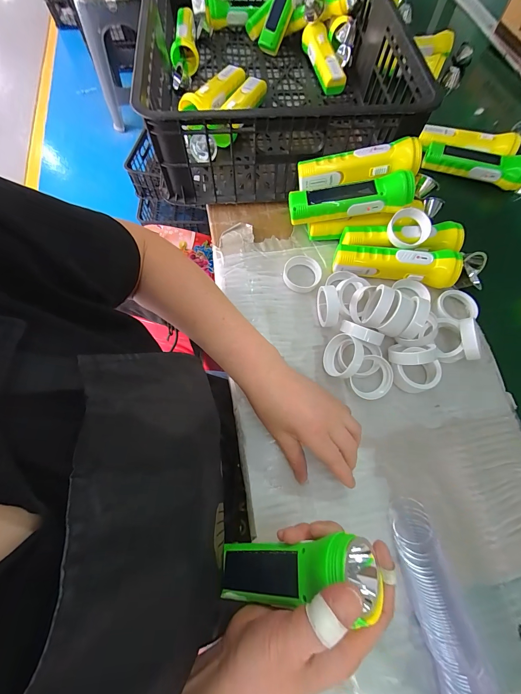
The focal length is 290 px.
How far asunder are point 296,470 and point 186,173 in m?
0.42

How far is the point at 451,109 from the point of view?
26.86 inches

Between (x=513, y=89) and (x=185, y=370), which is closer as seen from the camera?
(x=185, y=370)

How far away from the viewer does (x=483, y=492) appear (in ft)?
1.02

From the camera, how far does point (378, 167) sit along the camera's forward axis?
15.06 inches

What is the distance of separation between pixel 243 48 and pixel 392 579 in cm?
86.5

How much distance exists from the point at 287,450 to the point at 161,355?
0.17 m

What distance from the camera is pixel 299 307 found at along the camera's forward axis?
40.4 cm

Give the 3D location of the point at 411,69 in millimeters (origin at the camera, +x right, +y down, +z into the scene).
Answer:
(202, -371, 392)

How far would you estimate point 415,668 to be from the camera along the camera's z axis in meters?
0.26

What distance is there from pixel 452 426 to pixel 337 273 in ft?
0.77

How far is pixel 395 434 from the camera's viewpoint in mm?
342

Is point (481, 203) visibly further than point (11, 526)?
Yes

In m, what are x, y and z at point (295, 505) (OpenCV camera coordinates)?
(0.038, 0.171, 0.316)

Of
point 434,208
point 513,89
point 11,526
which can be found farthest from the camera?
point 513,89

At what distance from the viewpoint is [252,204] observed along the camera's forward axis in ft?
1.54

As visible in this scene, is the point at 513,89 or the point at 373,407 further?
the point at 513,89

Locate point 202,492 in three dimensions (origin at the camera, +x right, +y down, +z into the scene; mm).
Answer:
(-45, 111, 224)

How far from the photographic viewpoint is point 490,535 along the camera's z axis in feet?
0.97

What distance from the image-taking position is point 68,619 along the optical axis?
123mm

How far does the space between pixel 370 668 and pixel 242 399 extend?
273mm

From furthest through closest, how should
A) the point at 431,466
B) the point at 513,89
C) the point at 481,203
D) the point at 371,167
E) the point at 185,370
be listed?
the point at 513,89 > the point at 481,203 > the point at 371,167 > the point at 431,466 > the point at 185,370
